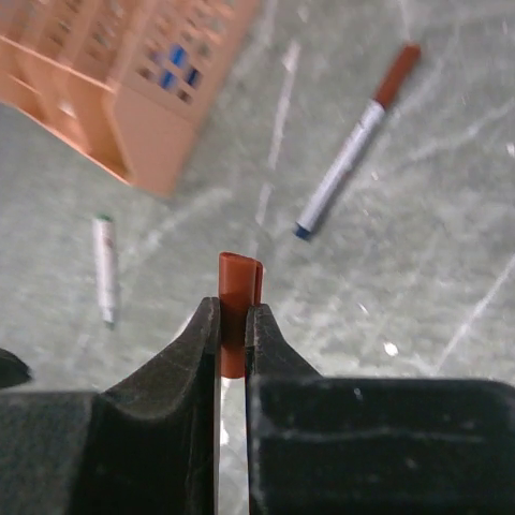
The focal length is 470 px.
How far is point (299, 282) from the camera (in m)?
0.321
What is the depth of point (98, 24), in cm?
38.5
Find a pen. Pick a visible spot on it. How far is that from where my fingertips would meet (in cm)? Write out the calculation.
Where the fingertips would meet: at (241, 314), depth ~ 14.9 cm
Pen: at (407, 56), depth ~ 29.2 cm
Forward = object depth - fingertip depth = 29.2 - 14.9 = 14.3 cm
Right of the fingertips ~ 9.9 cm
Down from the fingertips ~ -14.4 cm
Distance = sqrt(forward**2 + right**2 + down**2) = sqrt(14.3**2 + 9.9**2 + (-14.4)**2) = 22.6 cm
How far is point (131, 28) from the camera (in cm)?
40.8
